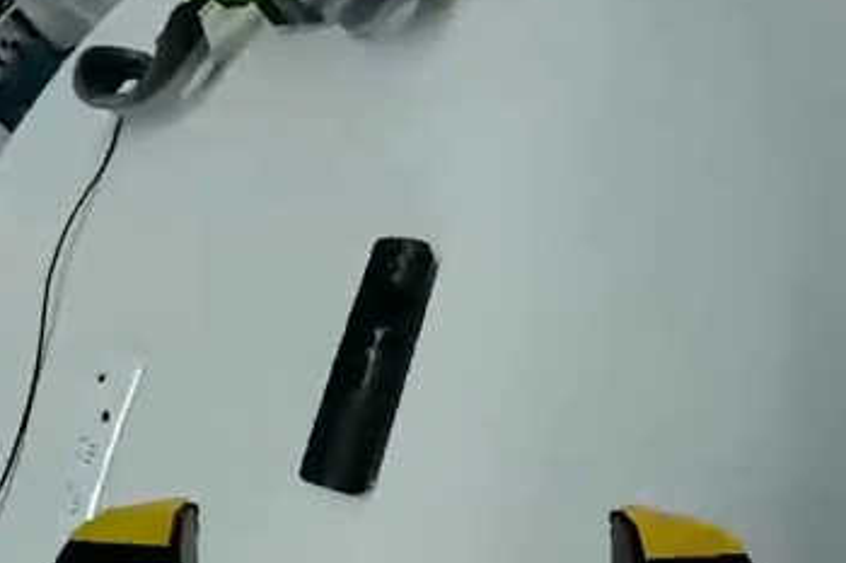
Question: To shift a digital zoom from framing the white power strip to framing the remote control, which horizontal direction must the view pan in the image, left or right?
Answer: Right

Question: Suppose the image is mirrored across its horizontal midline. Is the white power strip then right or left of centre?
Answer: Left

